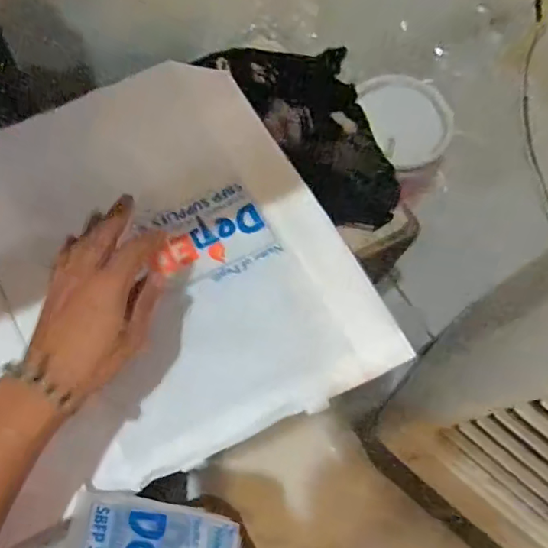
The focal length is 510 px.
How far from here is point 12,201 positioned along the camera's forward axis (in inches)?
20.01

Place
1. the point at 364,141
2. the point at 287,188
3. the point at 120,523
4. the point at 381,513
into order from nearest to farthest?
the point at 120,523 → the point at 287,188 → the point at 364,141 → the point at 381,513

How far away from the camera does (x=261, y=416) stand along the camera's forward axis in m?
0.493

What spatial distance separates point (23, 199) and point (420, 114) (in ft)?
2.633

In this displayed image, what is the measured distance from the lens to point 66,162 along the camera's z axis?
20.55 inches

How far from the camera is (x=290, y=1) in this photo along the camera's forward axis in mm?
1051

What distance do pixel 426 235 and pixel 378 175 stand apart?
1.575 feet

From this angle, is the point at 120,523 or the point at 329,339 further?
the point at 329,339

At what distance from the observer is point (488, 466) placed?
2.169ft

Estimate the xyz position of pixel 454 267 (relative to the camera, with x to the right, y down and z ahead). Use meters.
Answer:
(0.342, -0.003, 1.110)

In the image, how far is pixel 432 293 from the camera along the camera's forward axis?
111.4 cm

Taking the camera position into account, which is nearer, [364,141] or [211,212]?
[211,212]

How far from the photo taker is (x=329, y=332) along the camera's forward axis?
19.98 inches

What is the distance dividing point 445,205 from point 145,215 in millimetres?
787

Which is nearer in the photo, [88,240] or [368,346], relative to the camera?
[88,240]

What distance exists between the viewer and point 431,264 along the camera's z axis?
3.732 ft

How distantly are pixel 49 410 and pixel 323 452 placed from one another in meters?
0.704

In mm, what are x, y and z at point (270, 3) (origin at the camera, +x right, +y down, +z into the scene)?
(-19, -488, 1031)

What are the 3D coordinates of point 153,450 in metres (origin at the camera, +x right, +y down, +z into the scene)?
(-0.113, 0.167, 0.456)

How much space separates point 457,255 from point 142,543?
0.896 meters

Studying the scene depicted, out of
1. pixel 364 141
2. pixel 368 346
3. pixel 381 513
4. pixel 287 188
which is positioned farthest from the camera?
pixel 381 513

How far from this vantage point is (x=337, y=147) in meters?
0.705

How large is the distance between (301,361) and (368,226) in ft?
0.908
